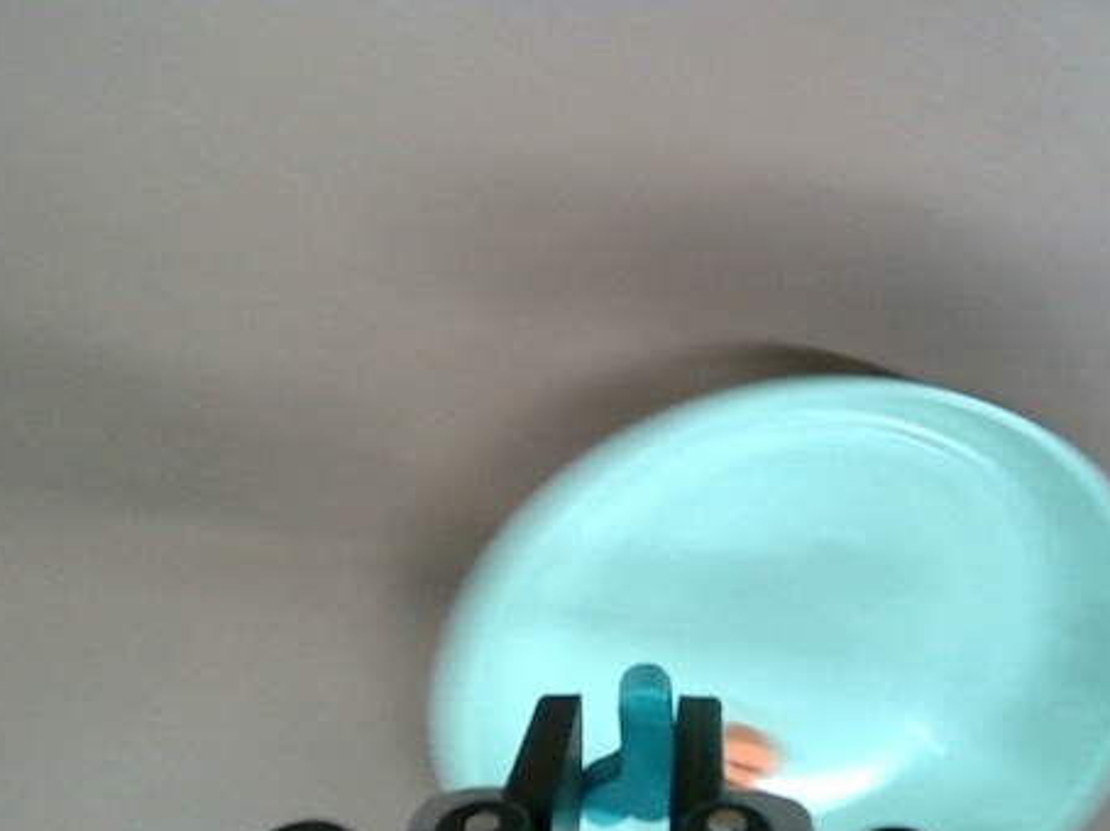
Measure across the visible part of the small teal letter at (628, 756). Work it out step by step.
Physical size ≈ 2.3 cm
Endpoints: (628, 670), (628, 820)
Size in the image = 820 − 670 = 150 px
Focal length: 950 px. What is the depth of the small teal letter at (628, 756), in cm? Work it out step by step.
Distance from the camera = focal length × physical size / size in the image = 950 × 2.3 / 150 = 14.6 cm
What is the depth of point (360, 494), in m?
0.246
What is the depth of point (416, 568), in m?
0.257
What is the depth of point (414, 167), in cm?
21.7
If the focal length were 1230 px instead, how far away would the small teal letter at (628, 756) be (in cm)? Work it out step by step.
Distance from the camera = focal length × physical size / size in the image = 1230 × 2.3 / 150 = 18.9 cm
